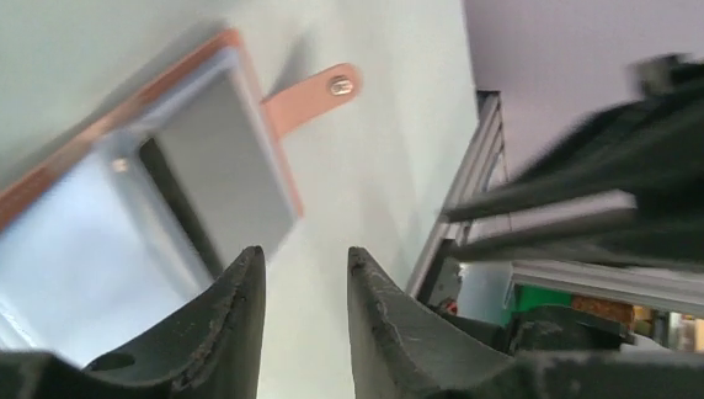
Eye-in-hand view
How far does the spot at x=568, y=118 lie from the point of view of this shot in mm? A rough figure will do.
615
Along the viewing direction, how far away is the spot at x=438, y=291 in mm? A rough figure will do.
477
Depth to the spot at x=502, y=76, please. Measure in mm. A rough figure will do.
608
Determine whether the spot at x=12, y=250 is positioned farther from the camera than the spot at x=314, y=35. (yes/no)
No
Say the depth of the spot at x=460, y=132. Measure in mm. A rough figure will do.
522
